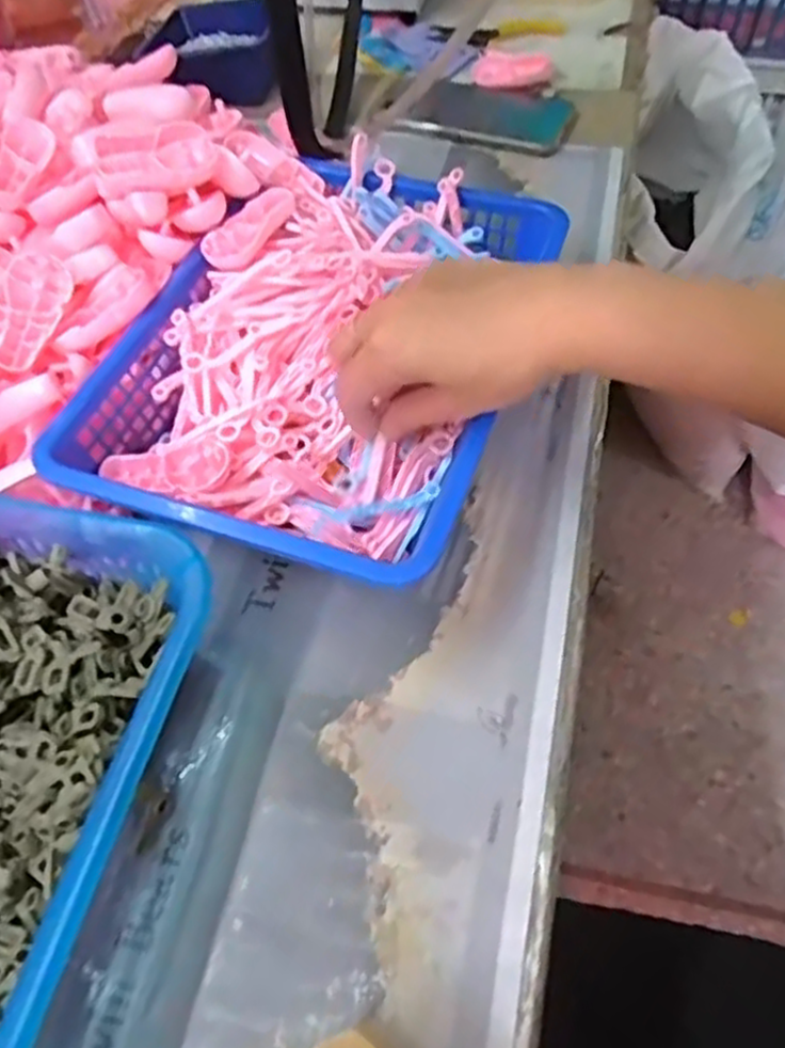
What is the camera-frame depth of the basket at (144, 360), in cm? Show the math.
Edge pixels: (472, 188), (327, 572)
True size across the line of sight: about 23.7 cm
Size in pixels = sqrt((472 - 327)^2 + (572 - 188)^2) = 410 px
Focal length: about 790 px
Depth = focal length * true size / size in pixels = 790 * 23.7 / 410 = 45.7 cm
